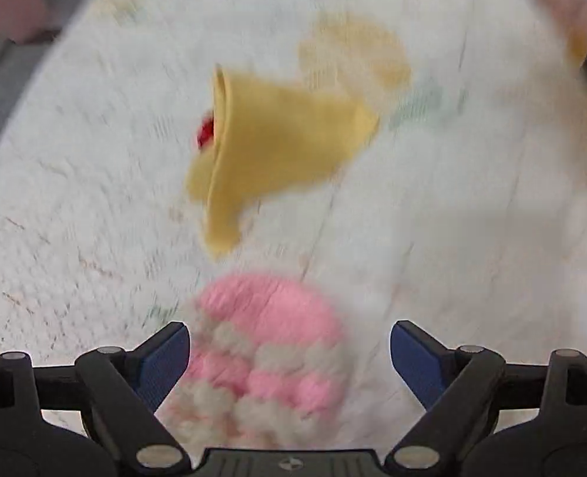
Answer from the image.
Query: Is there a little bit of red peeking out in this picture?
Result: Yes, a small bit of red shows near the upper left.
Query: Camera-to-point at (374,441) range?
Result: Roughly 185 mm.
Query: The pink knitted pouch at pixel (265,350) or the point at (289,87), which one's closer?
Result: The pink knitted pouch at pixel (265,350).
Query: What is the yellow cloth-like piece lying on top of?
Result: It is lying on a pale, whitish surface with faint stains or markings.
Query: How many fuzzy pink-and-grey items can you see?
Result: Just one
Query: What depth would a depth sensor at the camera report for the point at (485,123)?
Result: Roughly 224 mm.
